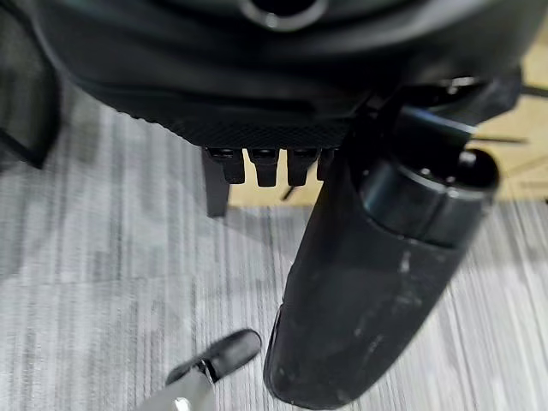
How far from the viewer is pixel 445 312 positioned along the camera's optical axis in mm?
740

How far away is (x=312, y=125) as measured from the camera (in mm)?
67

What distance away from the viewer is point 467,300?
76.7cm

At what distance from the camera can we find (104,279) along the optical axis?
55.9 cm

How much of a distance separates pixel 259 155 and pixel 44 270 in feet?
2.174

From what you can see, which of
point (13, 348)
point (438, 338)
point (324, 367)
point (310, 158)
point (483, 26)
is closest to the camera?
point (483, 26)

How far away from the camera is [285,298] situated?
7.5cm

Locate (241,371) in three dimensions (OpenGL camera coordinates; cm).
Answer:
(-10.4, -34.2, -58.0)

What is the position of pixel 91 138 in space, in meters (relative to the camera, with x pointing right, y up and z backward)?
(-0.470, 0.189, -0.621)

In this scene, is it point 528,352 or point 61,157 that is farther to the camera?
point 528,352

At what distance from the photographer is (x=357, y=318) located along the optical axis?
0.202 ft

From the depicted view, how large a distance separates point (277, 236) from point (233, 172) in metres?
0.524

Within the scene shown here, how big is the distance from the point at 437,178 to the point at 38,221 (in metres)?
0.757

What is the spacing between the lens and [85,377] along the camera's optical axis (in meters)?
0.515

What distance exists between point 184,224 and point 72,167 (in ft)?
0.927

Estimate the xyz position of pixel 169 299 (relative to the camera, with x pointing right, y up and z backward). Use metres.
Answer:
(-0.262, -0.182, -0.579)

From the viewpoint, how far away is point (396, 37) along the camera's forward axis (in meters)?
0.042

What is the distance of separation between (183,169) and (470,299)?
88.5cm

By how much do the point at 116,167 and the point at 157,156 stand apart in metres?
0.092

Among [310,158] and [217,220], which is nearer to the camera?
[310,158]

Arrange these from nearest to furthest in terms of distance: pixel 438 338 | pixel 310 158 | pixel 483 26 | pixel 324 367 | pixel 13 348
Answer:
pixel 483 26, pixel 324 367, pixel 310 158, pixel 13 348, pixel 438 338

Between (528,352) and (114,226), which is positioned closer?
(114,226)

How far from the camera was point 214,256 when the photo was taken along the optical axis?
620mm
